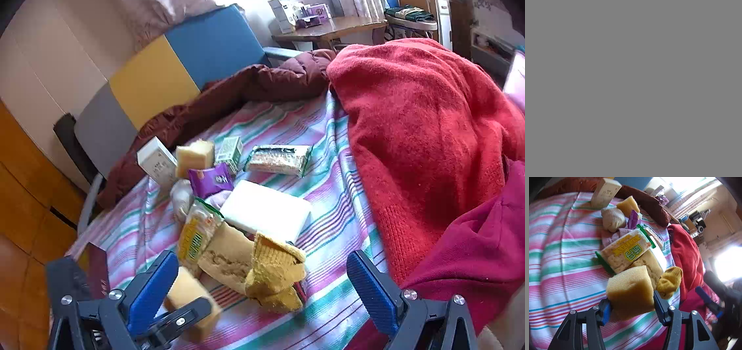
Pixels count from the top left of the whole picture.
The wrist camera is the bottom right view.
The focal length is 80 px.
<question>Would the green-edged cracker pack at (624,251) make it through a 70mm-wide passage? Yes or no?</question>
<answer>yes</answer>
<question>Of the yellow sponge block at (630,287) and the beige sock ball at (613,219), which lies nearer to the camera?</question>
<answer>yellow sponge block</answer>
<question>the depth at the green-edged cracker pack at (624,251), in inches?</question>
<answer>5.3</answer>
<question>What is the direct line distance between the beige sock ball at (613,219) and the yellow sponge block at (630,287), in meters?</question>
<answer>0.144</answer>
